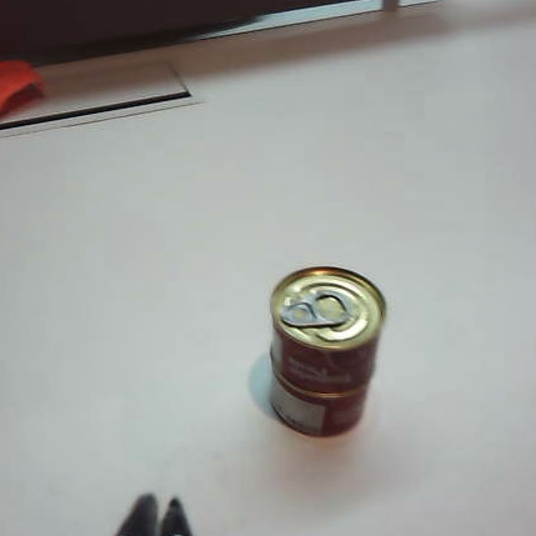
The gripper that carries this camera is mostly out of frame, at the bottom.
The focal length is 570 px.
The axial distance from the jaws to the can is 16 centimetres.
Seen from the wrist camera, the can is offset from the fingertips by 6 centimetres to the right.
